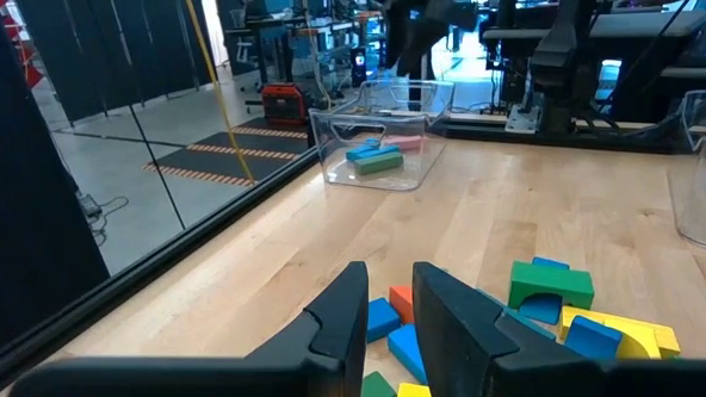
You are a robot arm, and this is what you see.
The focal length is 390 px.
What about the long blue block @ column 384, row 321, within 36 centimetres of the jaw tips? Yes
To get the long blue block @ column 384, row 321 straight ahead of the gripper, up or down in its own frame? Down
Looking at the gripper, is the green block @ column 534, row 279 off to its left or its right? Right
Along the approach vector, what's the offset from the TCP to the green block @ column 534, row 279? 17.9 centimetres
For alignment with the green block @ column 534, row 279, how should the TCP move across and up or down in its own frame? 13.7 centimetres right and 9.7 centimetres down
